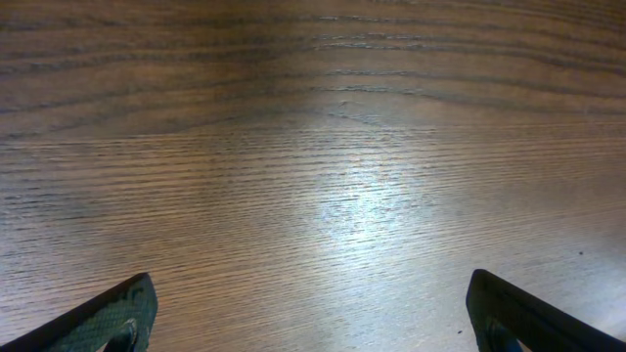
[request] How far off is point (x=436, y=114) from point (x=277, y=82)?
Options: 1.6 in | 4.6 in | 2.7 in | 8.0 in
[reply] 2.7 in
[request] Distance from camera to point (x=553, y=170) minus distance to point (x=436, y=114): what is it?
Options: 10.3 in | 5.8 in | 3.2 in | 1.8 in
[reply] 1.8 in
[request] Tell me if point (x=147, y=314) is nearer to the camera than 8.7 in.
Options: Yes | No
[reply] Yes
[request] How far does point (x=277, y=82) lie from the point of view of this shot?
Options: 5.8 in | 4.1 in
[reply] 4.1 in
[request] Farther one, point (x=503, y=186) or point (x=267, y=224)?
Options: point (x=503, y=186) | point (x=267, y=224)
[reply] point (x=503, y=186)
